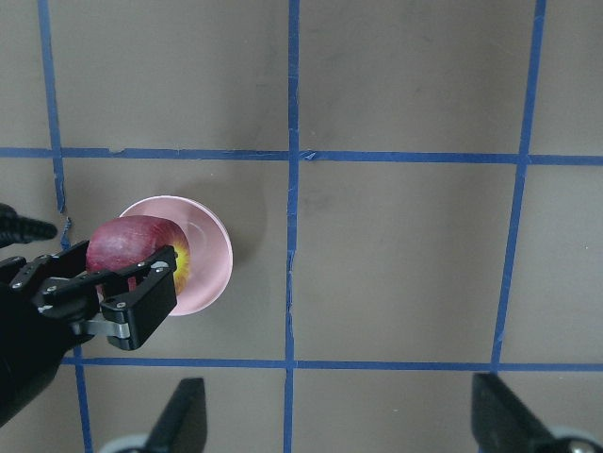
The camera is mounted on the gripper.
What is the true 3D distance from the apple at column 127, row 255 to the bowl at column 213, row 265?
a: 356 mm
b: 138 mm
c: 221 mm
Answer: b
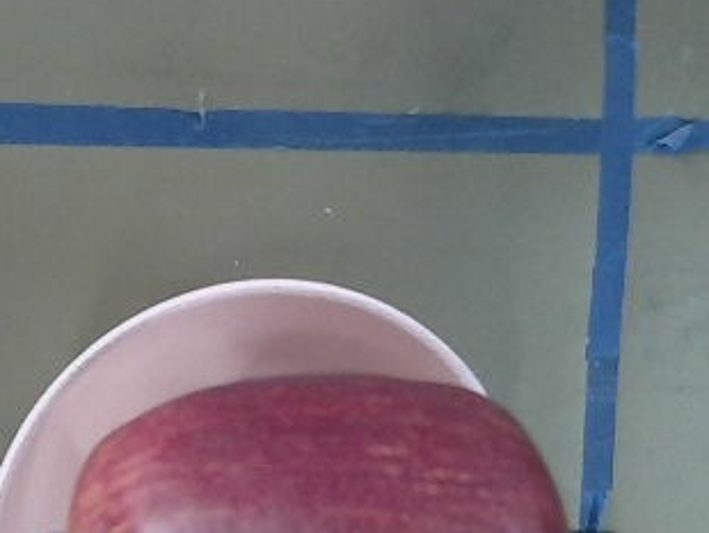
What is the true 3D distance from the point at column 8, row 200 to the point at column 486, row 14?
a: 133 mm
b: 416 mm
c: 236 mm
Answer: a
